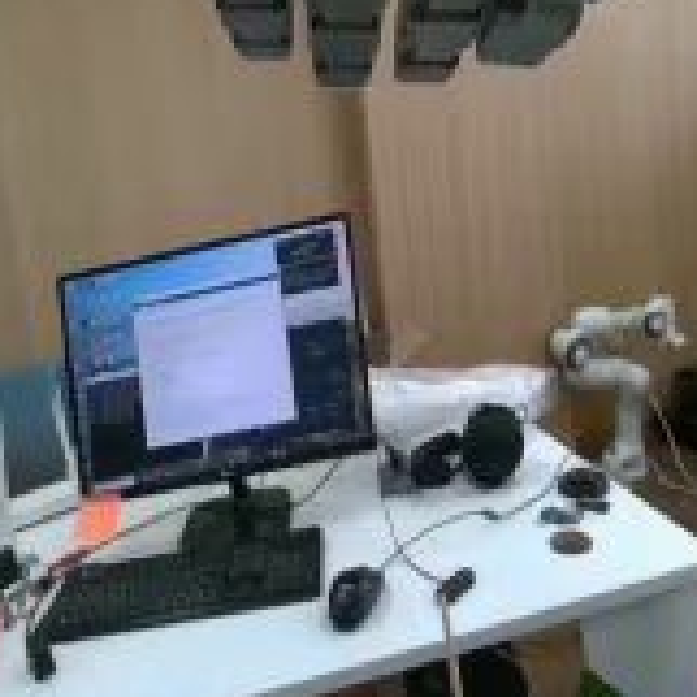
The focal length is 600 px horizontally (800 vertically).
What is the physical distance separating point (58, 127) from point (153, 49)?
520 millimetres

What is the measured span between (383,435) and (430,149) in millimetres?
1756

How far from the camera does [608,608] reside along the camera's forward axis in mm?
786

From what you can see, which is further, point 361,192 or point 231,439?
point 361,192

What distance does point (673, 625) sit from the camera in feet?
2.67

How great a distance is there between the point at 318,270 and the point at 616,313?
2010 millimetres

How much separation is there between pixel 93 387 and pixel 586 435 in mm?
2483

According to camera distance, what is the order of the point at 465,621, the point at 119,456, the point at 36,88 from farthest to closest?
1. the point at 36,88
2. the point at 119,456
3. the point at 465,621

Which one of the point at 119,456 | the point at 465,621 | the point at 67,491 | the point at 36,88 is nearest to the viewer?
the point at 465,621

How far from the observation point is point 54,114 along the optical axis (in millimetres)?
2623

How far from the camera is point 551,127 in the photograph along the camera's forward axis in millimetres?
2796

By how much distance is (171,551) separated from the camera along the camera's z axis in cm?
101.8

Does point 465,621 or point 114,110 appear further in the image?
point 114,110

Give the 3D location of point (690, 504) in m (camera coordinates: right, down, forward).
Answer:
(1.412, 0.485, 2.558)

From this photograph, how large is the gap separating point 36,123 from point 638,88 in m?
2.83

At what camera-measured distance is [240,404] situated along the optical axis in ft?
3.48

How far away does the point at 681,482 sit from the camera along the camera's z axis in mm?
2722

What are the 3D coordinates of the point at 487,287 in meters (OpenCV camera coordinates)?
(0.638, -0.213, 2.795)

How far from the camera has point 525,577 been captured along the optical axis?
0.84 m

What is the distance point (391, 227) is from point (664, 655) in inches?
79.57

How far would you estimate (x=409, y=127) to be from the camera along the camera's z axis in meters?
2.67

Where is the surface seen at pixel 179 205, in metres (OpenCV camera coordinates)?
(-0.799, -0.508, 2.742)

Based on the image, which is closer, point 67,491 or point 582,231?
point 67,491
